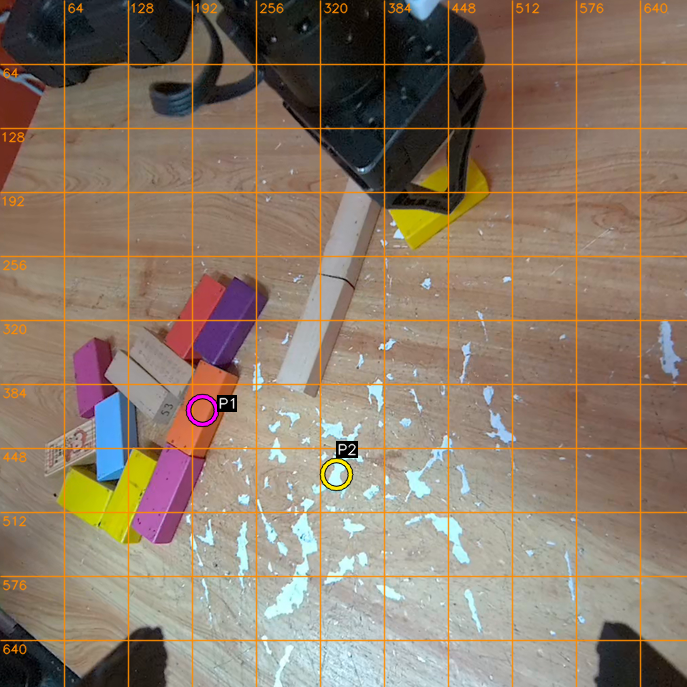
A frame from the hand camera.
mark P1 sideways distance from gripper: left 13.1 centimetres
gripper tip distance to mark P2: 19.6 centimetres
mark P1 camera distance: 32.8 centimetres
